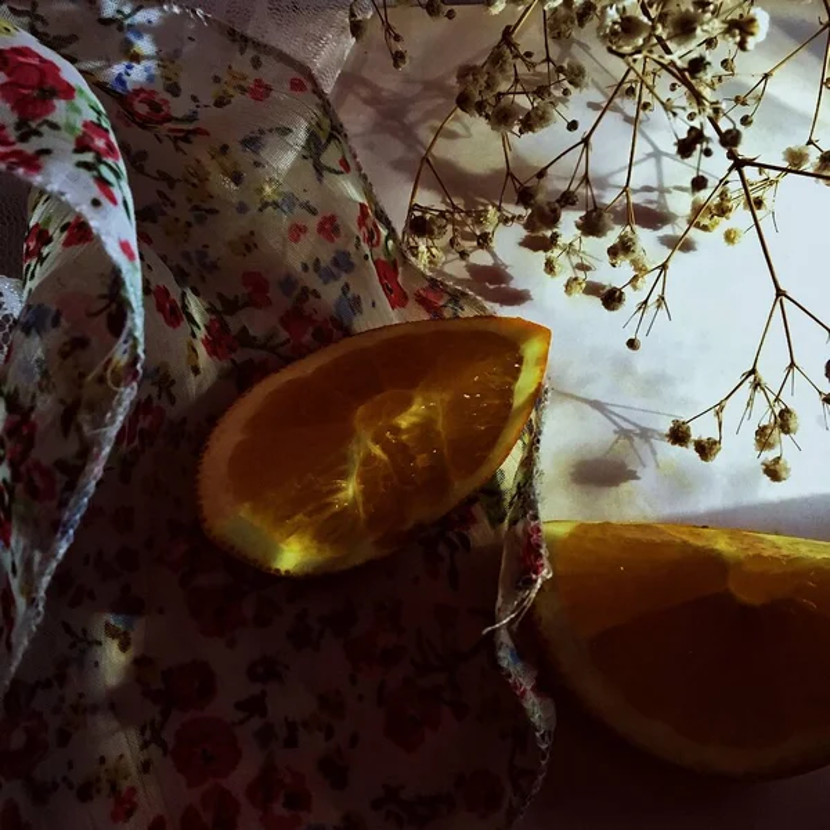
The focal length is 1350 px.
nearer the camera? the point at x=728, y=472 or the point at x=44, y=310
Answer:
the point at x=44, y=310
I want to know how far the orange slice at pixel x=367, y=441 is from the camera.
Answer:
9.5 in
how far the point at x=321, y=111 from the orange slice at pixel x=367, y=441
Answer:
2.6 in
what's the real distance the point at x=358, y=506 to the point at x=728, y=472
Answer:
2.8 in
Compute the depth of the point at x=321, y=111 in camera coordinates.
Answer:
10.3 in
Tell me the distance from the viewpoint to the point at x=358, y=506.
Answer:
9.4 in
